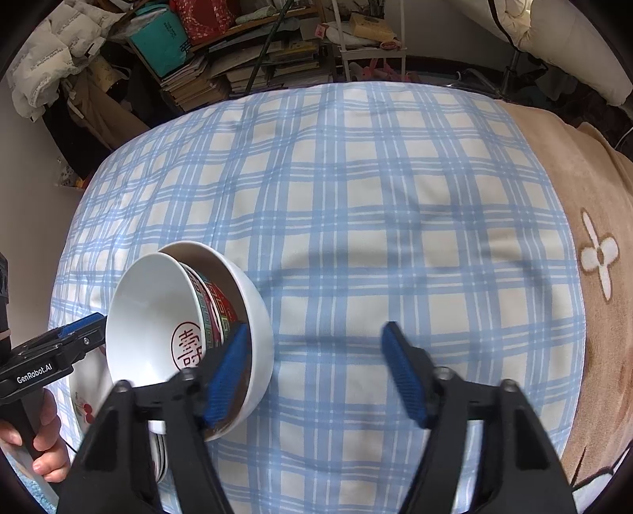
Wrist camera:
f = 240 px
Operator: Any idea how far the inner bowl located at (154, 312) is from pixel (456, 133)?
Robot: 0.319 metres
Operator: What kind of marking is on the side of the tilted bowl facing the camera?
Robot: Red characters inside a circle
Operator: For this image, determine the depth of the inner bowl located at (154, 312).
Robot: 0.153 metres
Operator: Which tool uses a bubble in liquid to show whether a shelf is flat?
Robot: A spirit level
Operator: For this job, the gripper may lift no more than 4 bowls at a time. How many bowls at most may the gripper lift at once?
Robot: It may lift at most 4 bowls at a time.
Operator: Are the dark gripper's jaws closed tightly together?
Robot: No, the jaws are spread wide apart.
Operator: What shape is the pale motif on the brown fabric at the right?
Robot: It is shaped like a flower with four petals.
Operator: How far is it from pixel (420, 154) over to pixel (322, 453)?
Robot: 0.261 metres
